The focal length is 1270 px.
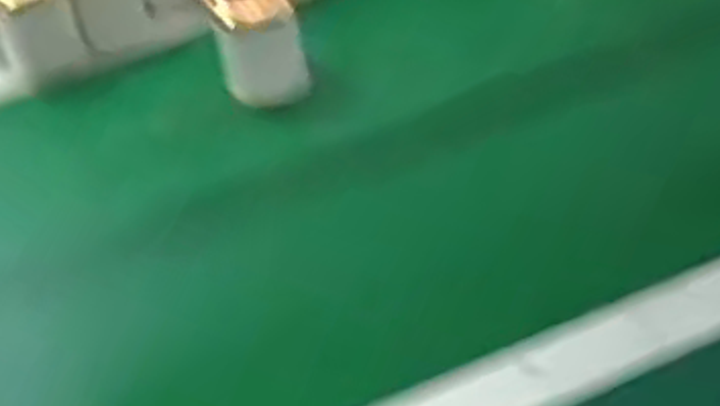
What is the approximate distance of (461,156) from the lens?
31.75 inches

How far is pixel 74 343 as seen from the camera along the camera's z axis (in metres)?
0.766

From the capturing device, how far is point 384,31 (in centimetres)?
87.2

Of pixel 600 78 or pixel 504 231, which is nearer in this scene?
pixel 504 231

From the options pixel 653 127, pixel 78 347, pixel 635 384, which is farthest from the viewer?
pixel 653 127

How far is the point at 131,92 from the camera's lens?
0.885m

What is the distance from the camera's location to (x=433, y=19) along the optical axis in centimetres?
90.5

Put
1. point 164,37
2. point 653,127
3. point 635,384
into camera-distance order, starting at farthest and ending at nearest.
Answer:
point 164,37 > point 653,127 > point 635,384

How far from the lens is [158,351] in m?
0.766

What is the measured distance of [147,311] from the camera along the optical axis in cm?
76.1

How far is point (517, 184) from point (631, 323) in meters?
0.139

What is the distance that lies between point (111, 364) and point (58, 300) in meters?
0.049

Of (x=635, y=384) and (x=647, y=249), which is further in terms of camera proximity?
(x=647, y=249)

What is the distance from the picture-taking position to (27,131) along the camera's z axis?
86.4cm

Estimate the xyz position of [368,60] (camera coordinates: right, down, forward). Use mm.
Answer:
(6, -97, 855)

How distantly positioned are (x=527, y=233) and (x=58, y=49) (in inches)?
15.25

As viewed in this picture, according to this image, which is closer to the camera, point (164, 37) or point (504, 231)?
point (504, 231)

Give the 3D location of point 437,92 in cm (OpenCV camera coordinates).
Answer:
(5.4, -7.6, 87.5)

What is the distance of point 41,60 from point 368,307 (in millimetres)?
339

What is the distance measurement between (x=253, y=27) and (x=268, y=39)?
0.50 inches

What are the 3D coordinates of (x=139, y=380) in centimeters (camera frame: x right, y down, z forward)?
(-13.2, 10.6, 77.0)

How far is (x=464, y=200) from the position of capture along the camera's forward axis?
2.562ft

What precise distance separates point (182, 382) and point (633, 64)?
37.7 centimetres
